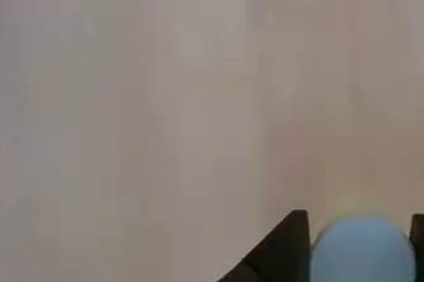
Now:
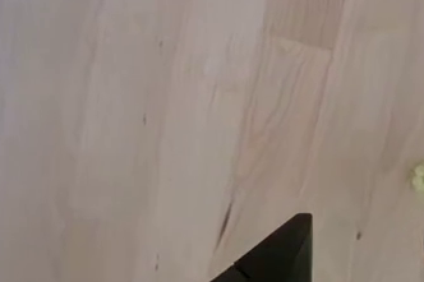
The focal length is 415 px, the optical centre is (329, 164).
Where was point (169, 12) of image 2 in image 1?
[110, 4]
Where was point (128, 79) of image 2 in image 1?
[84, 116]
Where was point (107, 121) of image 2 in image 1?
[75, 184]
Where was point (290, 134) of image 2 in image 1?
[331, 121]
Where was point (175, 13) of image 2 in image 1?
[119, 3]
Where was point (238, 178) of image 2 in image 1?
[277, 206]
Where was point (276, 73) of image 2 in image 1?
[284, 41]
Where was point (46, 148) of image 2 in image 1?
[5, 247]
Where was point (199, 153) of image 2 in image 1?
[213, 189]
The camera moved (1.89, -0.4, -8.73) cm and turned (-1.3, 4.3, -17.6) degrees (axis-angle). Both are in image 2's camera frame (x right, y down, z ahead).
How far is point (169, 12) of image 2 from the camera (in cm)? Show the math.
Match in image 1: (110, 4)
Lens distortion: small
Without the rotation = (110, 4) rotated by (1.3, -4.3, 17.6) degrees = (131, -80)
Disparity in y = -80 - 12 = -92 px
Pixels from centre = -80 - 164 = -244 px
Depth = (focal length × move down - pixels from centre × move ahead) / disparity = (415 × (-0.4) - (-244) × (-8.73)) / (-92) = (-166 - 2130.12) / (-92) = -2296.12 / (-92) = 25.0 cm
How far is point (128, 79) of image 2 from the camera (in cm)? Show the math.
Match in image 1: (84, 116)
Lens distortion: small
Without the rotation = (84, 116) rotated by (1.3, -4.3, 17.6) degrees = (68, 23)
Disparity in x = 68 - 128 = -60 px
Pixels from centre = 68 - 329 = -261 px
Depth = (focal length × move right - pixels from centre × move ahead) / disparity = (415 × 1.89 - (-261) × (-8.73)) / (-60) = (784.35 - 2278.53) / (-60) = -1494.18 / (-60) = 24.9 cm
